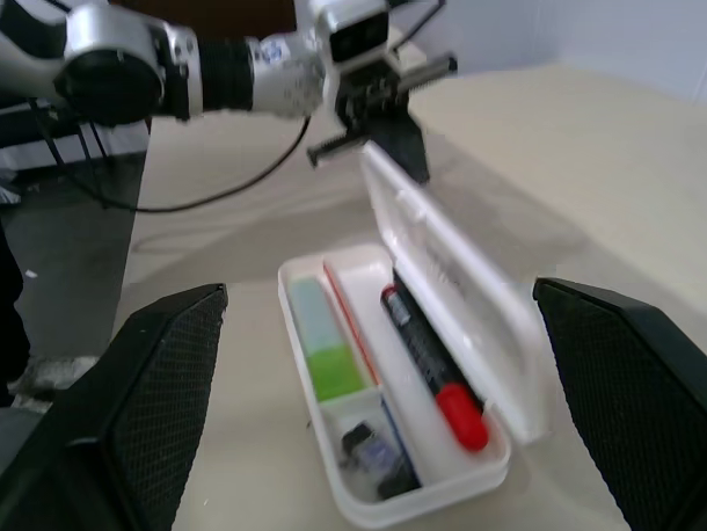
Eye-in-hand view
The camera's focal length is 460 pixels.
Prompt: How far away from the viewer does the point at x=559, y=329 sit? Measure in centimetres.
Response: I'd estimate 9.3cm.

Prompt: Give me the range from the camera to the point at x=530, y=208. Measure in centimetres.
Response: That's 44.6cm.

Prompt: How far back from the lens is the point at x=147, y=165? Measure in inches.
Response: Somewhere near 23.1in.

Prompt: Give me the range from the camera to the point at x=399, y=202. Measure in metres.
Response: About 0.301m.

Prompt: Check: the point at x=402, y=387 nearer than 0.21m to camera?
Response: no

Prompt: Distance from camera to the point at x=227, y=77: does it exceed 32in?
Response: no

